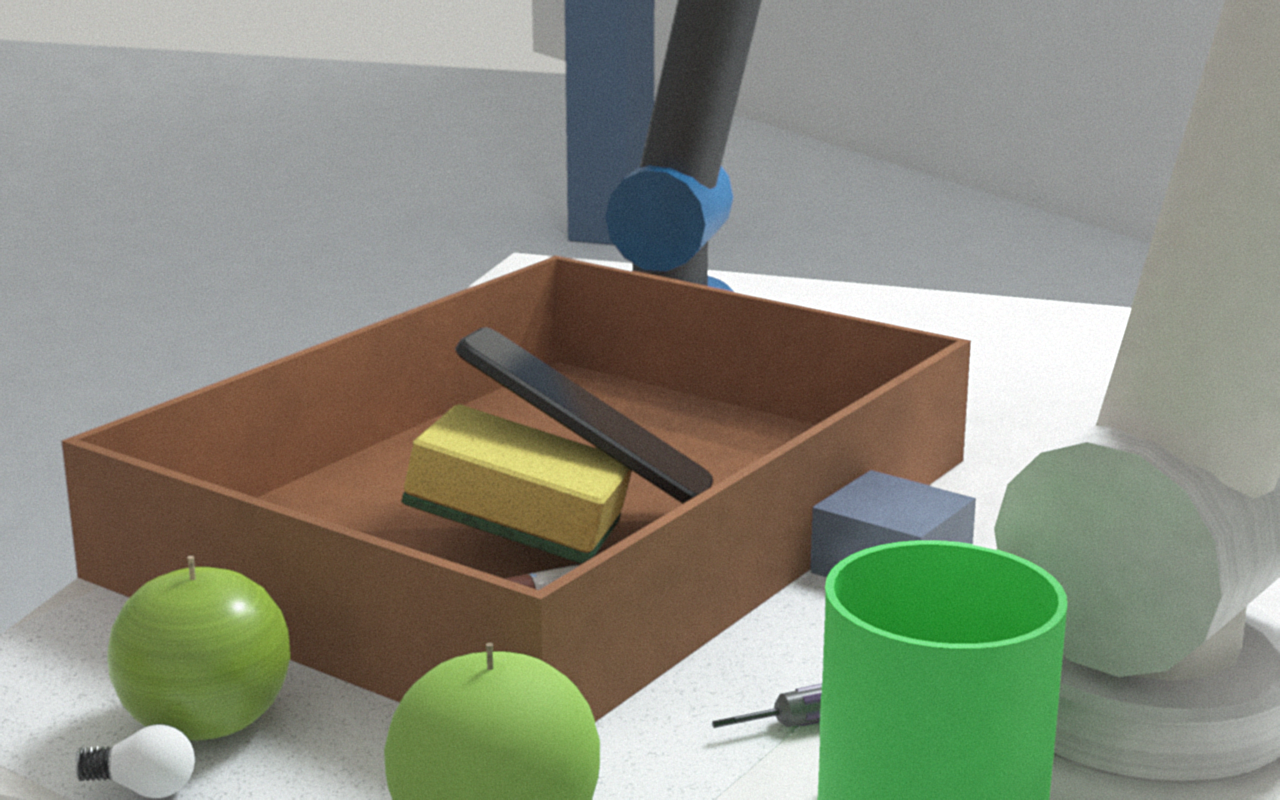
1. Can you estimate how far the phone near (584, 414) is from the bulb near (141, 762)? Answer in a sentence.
My estimate is 304 mm.
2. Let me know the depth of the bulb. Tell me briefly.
Roughly 740 mm.
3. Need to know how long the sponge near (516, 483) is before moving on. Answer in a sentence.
It measures roughly 111 mm.
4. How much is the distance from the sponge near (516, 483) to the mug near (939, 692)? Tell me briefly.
Just about 299 mm.
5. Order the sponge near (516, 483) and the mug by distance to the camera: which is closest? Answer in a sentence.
That would be the mug.
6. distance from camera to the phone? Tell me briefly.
Around 951 mm.
